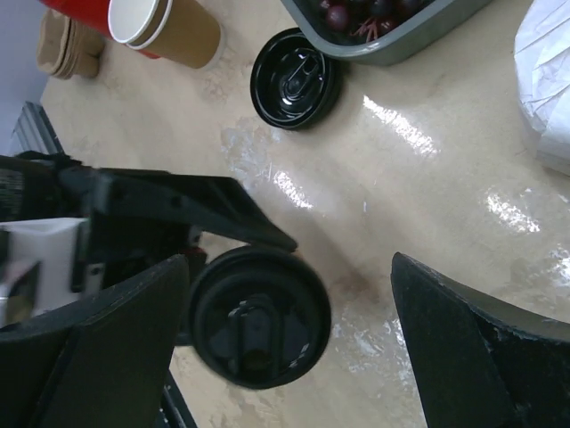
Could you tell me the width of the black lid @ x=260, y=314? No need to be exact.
Approximately 0.08 m
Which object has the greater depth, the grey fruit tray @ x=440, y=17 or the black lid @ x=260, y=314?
The grey fruit tray
